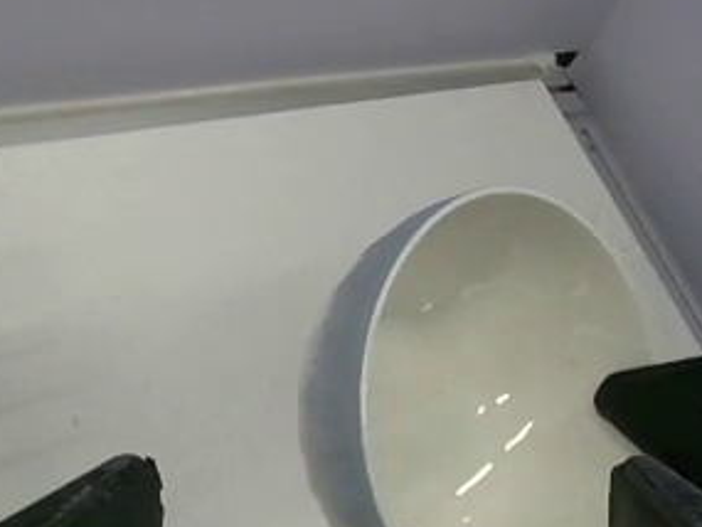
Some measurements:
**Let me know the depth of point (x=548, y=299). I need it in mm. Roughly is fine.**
293mm

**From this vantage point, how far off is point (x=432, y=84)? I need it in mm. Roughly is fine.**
787mm

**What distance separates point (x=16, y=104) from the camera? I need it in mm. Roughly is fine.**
648mm

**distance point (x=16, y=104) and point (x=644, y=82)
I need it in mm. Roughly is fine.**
493mm

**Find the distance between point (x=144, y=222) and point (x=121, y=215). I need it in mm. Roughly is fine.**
14mm

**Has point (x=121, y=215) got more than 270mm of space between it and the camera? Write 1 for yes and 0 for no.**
1

